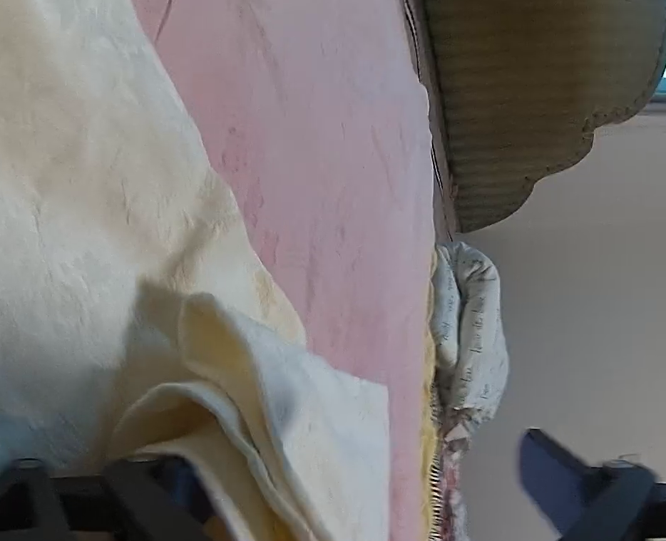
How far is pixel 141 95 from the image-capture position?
13.5 centimetres

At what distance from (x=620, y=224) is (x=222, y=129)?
2368 millimetres

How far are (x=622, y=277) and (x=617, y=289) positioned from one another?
65 mm

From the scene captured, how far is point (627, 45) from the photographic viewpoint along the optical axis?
135.5 centimetres

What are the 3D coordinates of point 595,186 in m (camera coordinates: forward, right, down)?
(1.975, 1.062, -0.360)

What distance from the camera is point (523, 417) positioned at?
190.3 centimetres

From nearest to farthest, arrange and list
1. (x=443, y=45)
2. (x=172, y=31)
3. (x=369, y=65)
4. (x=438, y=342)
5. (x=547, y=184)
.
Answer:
(x=172, y=31)
(x=369, y=65)
(x=438, y=342)
(x=443, y=45)
(x=547, y=184)

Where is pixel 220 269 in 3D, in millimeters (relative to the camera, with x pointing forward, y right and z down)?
(179, -38, -1)

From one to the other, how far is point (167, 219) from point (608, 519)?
0.135 m

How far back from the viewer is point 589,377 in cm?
189.1

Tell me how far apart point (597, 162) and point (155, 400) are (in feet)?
6.818

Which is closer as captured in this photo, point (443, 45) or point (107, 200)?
point (107, 200)

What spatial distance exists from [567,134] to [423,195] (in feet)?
4.213

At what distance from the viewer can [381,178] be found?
47.5 cm

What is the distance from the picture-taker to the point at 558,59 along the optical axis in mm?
1457

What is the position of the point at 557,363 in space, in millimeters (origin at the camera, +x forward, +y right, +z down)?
(1963, 889, 364)

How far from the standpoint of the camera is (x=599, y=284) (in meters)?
2.063

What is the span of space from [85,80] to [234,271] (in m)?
0.091

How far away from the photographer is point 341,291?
13.60 inches

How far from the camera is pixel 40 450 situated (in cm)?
10.4

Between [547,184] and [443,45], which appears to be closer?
[443,45]

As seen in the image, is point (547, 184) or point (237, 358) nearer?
point (237, 358)

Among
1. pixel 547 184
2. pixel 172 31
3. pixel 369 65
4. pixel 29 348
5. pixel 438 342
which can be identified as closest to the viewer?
pixel 29 348
